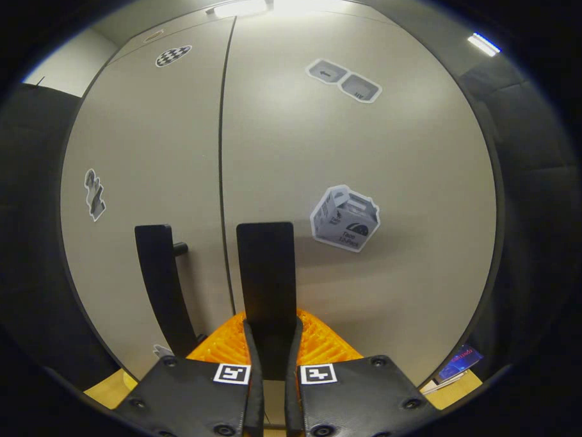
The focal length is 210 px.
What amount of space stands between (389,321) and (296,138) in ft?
0.58

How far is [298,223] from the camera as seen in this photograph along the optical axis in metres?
0.14

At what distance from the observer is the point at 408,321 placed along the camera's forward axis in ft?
0.45

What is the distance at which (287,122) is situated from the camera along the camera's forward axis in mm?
134

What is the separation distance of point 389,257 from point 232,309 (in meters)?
0.13

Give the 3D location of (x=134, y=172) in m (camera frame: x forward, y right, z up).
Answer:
(0.143, -0.141, 0.049)

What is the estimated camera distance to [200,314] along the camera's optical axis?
144mm

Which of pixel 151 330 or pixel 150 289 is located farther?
pixel 151 330

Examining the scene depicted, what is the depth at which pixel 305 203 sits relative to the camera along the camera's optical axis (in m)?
0.14

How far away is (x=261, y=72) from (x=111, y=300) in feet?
1.05

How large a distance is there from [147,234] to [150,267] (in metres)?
0.03

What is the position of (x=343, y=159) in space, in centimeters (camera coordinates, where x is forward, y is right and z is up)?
(13.3, 3.6, 4.5)

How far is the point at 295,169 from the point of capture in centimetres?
13.5

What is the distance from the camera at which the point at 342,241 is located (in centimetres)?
13.3

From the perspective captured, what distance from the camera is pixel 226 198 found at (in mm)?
138

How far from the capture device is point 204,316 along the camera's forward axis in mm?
144

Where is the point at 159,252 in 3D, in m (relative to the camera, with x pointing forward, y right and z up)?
(0.106, -0.080, -0.023)

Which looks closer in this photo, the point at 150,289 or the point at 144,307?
the point at 150,289

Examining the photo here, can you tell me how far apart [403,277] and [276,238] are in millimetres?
106

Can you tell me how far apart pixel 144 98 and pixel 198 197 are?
0.15m
